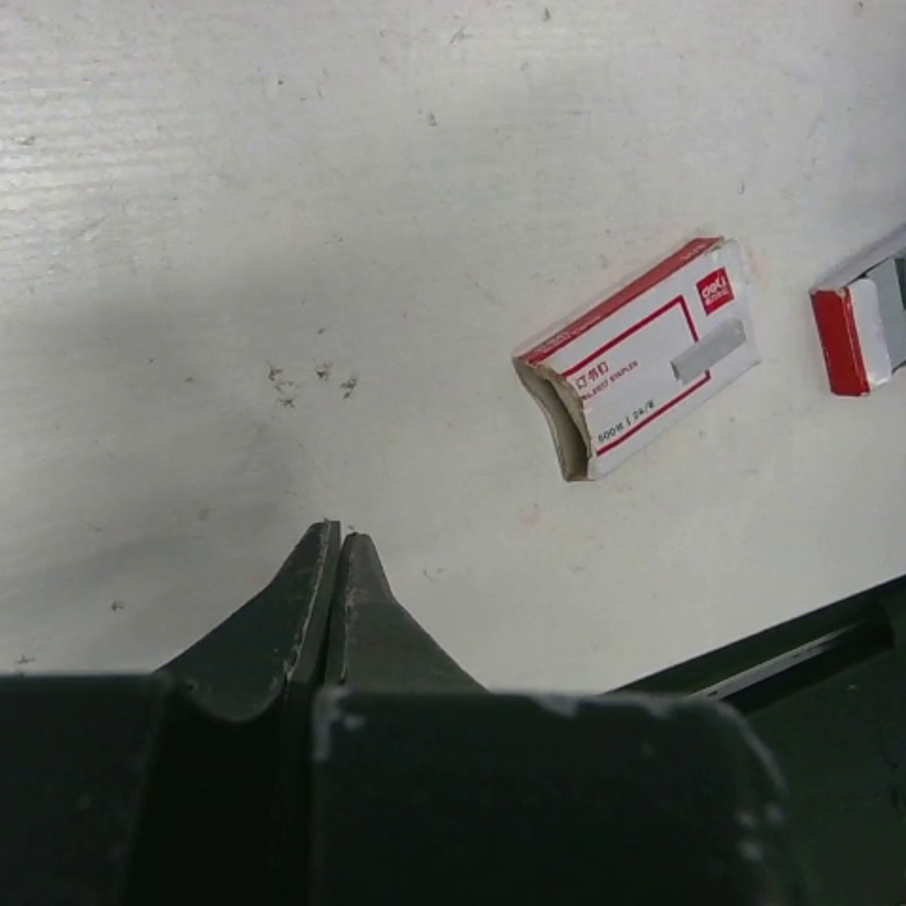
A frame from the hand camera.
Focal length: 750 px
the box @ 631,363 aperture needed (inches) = 1.6
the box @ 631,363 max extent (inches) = 2.6
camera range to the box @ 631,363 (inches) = 7.7
